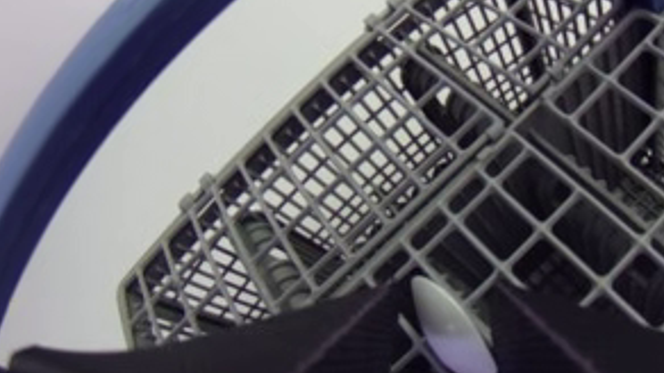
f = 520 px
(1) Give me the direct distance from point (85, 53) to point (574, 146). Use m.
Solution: Approximately 0.127m.
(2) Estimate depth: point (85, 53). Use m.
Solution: Approximately 0.073m.
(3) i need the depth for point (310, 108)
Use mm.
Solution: Approximately 185mm.
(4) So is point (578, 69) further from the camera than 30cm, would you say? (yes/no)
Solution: No.
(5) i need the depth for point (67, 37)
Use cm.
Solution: Approximately 58.2cm.
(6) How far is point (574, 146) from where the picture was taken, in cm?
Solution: Approximately 13.7cm.
